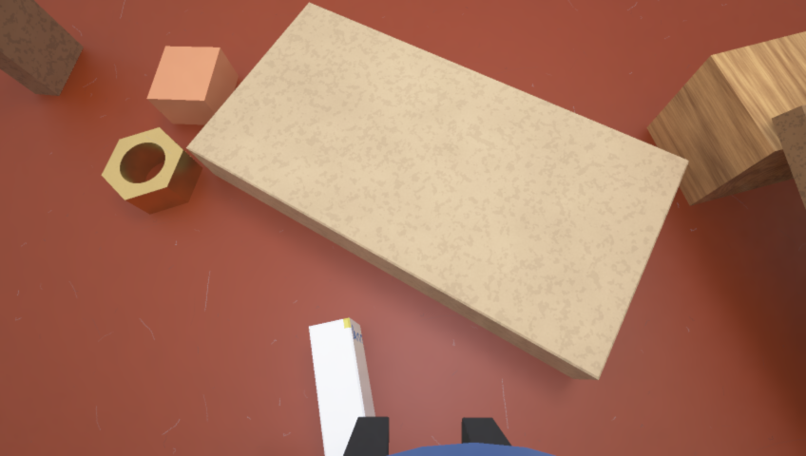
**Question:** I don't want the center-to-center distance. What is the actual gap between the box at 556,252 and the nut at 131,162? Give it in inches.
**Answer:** roughly 0.4 inches

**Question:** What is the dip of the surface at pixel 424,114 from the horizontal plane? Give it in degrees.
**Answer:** roughly 0°

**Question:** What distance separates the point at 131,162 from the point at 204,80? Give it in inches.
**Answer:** roughly 2.4 inches

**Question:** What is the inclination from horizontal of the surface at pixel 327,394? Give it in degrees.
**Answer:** roughly 0°

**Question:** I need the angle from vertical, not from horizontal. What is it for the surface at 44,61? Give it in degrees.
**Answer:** roughly 0°

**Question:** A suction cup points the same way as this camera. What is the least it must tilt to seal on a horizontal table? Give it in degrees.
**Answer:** roughly 20°

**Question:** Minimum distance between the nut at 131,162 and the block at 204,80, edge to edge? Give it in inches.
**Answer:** roughly 0.6 inches

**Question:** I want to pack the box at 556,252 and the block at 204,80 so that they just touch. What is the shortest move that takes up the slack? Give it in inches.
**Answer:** roughly 0.6 inches

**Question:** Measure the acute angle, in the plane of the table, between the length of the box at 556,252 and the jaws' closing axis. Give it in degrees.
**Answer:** roughly 30°

